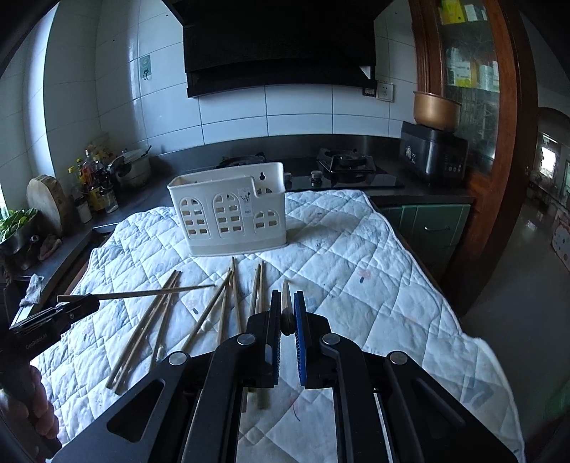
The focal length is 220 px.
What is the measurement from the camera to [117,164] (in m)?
0.70

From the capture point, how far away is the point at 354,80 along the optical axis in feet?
2.59

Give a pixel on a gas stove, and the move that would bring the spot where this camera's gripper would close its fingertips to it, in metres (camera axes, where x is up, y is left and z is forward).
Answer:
[345, 164], offset (0.348, -0.244, 0.681)

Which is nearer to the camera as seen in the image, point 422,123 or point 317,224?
point 317,224

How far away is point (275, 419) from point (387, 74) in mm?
1357

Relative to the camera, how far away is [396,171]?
851mm

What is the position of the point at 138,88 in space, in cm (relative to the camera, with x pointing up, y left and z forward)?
(81.0, 76.7, 74.0)

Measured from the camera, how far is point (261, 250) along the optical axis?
399 mm

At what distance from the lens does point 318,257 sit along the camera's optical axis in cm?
37.6

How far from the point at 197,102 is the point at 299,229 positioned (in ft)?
2.95

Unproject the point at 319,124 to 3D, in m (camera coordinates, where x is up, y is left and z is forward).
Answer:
(0.596, -0.179, 0.979)

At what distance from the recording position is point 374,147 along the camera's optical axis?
102.7 cm

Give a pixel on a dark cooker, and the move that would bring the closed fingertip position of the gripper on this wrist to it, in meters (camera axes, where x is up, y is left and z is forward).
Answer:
(432, 156), offset (0.366, -0.569, 0.525)

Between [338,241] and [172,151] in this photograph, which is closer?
[338,241]

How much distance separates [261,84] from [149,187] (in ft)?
2.31

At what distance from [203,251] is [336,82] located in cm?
94.3

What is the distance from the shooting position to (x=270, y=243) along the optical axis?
0.40m

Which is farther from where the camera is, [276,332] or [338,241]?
[338,241]

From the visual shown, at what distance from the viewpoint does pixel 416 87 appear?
829mm
